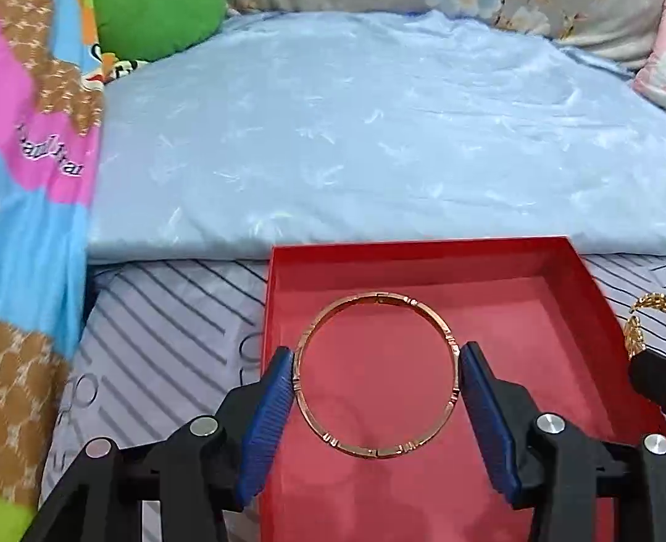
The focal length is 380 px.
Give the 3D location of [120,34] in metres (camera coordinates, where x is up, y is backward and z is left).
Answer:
(0.460, -0.567, 0.444)

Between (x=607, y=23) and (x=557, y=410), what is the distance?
111.0 cm

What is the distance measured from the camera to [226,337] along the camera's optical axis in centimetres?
27.3

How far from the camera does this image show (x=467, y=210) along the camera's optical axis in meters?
0.319

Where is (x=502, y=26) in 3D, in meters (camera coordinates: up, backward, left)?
(0.677, -0.814, -0.451)

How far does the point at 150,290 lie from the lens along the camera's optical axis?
0.987 feet

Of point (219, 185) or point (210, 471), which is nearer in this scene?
point (210, 471)

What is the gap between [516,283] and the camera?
0.296m

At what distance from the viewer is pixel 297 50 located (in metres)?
0.623

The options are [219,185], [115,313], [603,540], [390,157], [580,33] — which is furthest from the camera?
[580,33]

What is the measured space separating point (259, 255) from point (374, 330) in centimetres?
11.1

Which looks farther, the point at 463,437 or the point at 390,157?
the point at 390,157

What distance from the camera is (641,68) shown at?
669mm

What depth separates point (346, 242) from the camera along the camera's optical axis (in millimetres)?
293

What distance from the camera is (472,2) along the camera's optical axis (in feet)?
2.522

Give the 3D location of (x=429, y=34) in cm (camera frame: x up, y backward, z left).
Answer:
(54.1, -73.1, -21.1)

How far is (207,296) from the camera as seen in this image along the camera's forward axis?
0.975 feet

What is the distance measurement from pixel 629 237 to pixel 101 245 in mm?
513

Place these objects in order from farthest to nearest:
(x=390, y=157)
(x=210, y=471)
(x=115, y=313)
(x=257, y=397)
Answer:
(x=390, y=157), (x=115, y=313), (x=257, y=397), (x=210, y=471)

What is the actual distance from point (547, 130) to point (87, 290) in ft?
1.906

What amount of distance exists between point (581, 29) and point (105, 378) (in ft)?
4.148

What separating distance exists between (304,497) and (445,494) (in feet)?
0.273

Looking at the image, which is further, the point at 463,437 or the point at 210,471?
the point at 463,437
